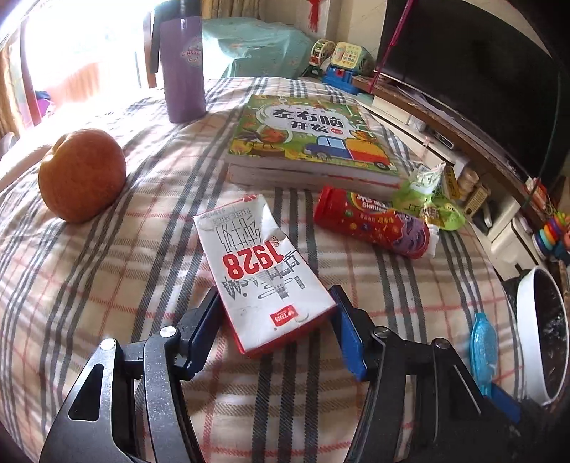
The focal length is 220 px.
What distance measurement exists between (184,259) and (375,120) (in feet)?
1.144

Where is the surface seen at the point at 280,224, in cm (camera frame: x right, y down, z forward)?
(0.4, -0.7, 16.1)

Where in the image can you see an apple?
[82,175]

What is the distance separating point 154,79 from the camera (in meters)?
1.559

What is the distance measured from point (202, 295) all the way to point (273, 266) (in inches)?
1.92

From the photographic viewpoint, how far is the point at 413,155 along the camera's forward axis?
258 mm

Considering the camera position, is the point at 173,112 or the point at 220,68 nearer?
the point at 173,112

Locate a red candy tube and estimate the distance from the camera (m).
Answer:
[371,224], 0.141 m

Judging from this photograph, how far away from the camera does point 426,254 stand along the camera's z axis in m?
0.146

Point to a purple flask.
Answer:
[184, 68]

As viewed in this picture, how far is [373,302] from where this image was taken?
126 mm

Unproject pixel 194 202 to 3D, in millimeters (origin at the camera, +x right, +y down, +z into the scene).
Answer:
(-64, -25, 167)

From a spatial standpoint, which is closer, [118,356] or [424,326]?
[118,356]

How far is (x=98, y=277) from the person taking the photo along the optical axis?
11.7 cm

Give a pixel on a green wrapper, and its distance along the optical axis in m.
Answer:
[428,203], 0.160 m

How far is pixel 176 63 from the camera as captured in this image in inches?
7.96

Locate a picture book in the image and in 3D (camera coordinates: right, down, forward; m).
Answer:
[306,139], at (0.031, -0.091, 0.196)

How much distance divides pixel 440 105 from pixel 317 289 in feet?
4.255

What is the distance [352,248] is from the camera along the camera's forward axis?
152 mm

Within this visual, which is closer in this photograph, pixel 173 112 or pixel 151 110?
pixel 173 112

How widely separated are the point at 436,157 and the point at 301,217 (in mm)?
1017

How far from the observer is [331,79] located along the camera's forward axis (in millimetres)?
1138
